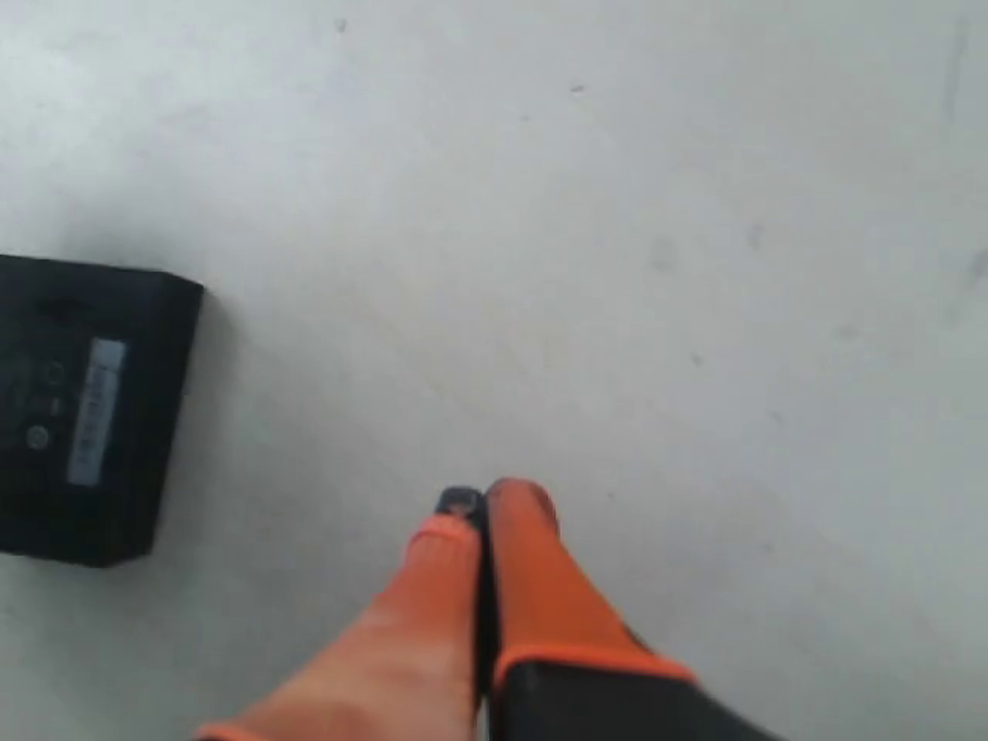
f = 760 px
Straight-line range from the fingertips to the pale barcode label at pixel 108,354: 13 cm.
